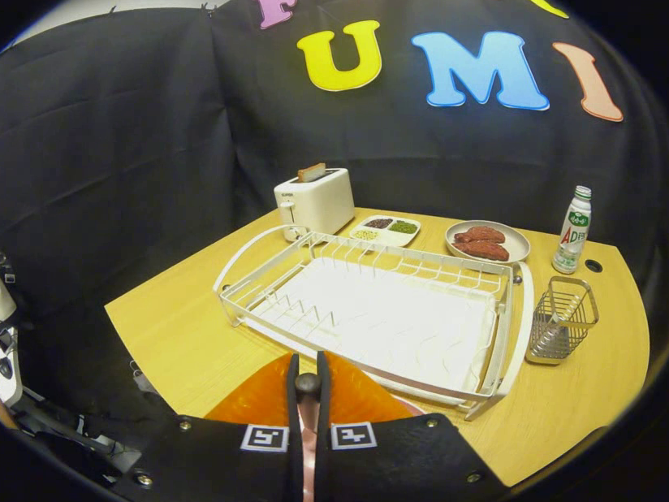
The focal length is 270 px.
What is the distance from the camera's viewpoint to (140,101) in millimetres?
628

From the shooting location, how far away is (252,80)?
32.29 inches

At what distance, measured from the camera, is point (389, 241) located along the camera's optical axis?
605mm

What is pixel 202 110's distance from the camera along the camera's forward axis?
85.8cm

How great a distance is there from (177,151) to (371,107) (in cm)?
74.3

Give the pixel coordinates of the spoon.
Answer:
(308, 402)

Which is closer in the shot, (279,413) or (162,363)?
(279,413)

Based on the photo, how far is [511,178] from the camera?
592 mm

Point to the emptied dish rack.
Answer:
(498, 329)

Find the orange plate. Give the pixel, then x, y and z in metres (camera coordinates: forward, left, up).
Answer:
(263,402), at (0.087, 0.027, -0.069)

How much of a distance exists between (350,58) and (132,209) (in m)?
0.973

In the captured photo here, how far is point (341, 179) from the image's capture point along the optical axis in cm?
69.0

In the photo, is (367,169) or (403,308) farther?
(367,169)

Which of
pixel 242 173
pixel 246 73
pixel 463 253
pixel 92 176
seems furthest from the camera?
pixel 242 173

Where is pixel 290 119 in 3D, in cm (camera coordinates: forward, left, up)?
(85.6, 15.2, 55.2)

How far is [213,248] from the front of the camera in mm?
732

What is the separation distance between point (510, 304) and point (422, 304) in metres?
0.145

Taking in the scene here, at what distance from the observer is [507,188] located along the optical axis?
612 millimetres

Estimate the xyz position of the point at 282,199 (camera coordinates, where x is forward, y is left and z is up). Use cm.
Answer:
(60.4, 11.9, 13.9)

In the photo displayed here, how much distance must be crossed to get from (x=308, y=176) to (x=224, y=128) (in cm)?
65.7
